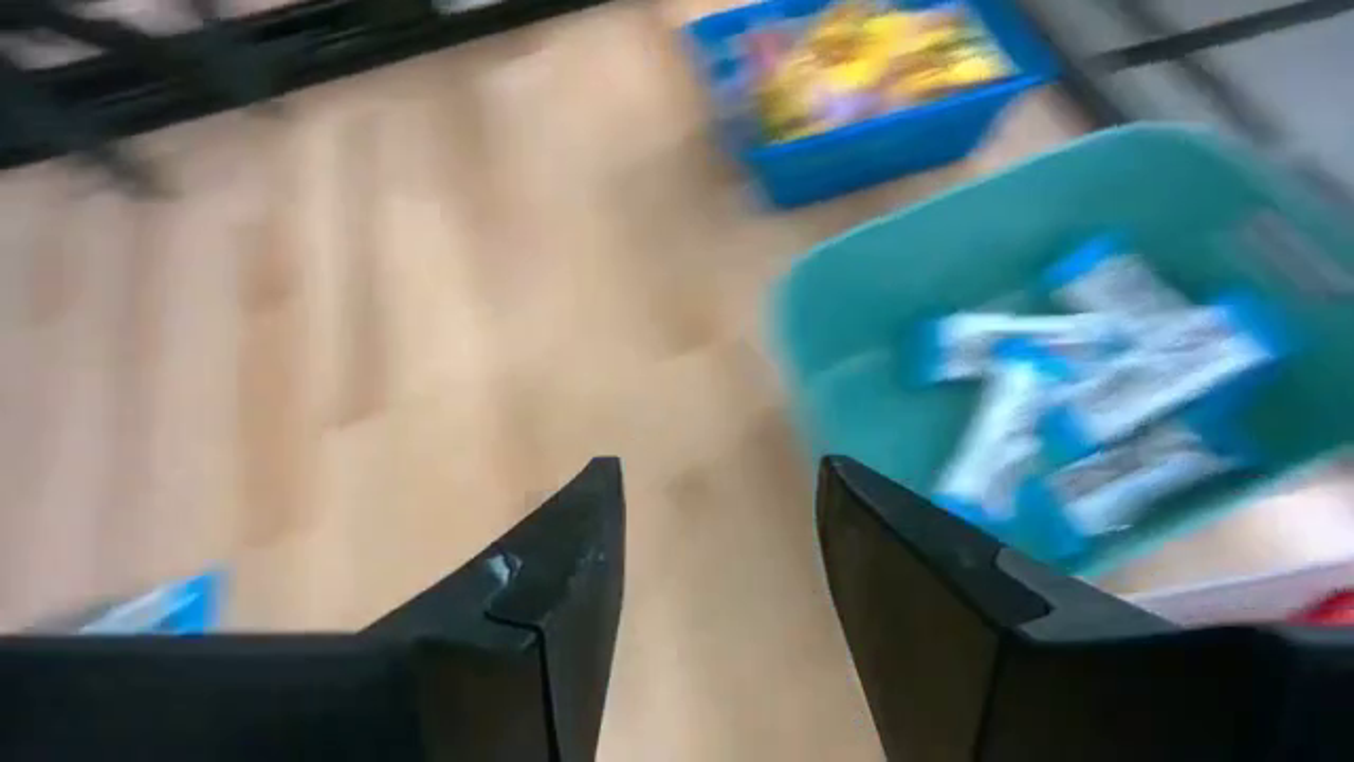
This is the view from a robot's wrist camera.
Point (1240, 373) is 0.031 m above the table.
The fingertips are 0.183 m off the table.
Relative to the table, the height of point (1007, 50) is 0.054 m.
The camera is 0.288 m above the table.
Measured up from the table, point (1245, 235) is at 0.057 m.
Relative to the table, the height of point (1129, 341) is 0.020 m.
